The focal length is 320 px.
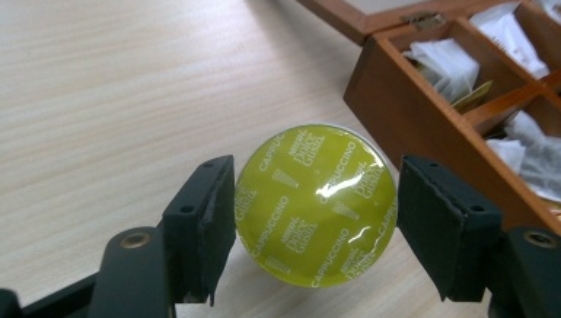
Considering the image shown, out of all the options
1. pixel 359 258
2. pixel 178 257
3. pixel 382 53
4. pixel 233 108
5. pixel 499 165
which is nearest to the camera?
pixel 178 257

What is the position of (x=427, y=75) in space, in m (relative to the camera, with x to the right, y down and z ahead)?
(0.079, -0.045, 0.167)

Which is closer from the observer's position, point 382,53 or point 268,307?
point 268,307

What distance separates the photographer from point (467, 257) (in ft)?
0.23

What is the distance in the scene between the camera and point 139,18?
222mm

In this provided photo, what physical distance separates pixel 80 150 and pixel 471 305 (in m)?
0.21

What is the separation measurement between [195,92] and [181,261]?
0.465 feet

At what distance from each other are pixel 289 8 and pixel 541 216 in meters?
0.22

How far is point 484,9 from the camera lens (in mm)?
193

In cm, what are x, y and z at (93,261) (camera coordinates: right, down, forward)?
(-8.1, 4.5, 13.8)

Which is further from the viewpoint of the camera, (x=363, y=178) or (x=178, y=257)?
(x=363, y=178)

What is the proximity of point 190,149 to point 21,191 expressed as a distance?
3.10 inches

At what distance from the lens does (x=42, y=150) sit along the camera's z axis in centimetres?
16.1

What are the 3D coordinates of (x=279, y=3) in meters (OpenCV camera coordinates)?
(-0.001, -0.124, 0.253)

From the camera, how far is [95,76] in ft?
0.62

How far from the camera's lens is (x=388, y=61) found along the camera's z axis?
15.9 cm

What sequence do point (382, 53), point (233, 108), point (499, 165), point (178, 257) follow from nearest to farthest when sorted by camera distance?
point (178, 257) → point (499, 165) → point (382, 53) → point (233, 108)

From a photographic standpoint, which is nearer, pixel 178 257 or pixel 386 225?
pixel 178 257

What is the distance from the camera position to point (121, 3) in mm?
228

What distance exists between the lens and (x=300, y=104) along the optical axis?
0.20 m

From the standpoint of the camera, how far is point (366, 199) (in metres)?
0.10

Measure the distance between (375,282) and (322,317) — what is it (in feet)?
0.10

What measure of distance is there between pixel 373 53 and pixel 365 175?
95 mm
